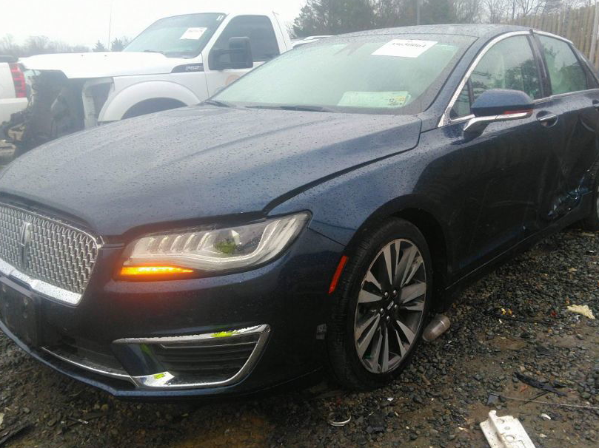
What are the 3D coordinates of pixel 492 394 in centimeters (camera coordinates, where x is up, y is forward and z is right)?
(-78, 243, 88)

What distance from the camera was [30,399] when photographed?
2.48m

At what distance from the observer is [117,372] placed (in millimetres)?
1984

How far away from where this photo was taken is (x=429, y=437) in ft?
7.10

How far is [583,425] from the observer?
86.2 inches

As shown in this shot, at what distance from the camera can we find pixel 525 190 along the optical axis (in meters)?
3.13

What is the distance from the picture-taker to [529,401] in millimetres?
2369

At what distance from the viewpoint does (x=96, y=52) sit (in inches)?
280

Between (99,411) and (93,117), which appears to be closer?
(99,411)

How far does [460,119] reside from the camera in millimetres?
2711

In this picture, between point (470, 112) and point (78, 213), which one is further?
point (470, 112)

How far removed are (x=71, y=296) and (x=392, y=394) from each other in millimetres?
1407

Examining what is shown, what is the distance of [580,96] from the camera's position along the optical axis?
3.88 meters

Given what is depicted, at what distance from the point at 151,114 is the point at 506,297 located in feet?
8.06

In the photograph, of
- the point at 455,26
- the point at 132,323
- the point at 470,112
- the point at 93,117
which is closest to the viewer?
the point at 132,323

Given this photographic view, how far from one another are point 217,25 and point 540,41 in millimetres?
4189

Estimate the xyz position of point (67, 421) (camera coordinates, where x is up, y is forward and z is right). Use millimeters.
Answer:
(-828, 2328, -973)

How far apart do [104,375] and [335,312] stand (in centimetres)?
87

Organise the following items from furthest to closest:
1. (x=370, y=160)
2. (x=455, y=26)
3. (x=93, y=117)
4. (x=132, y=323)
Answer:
(x=93, y=117) → (x=455, y=26) → (x=370, y=160) → (x=132, y=323)

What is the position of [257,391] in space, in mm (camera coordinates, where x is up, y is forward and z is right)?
(-611, 1989, -153)

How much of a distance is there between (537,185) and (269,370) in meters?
2.13

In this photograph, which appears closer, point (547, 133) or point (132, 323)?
point (132, 323)

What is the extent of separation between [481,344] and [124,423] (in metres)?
1.79
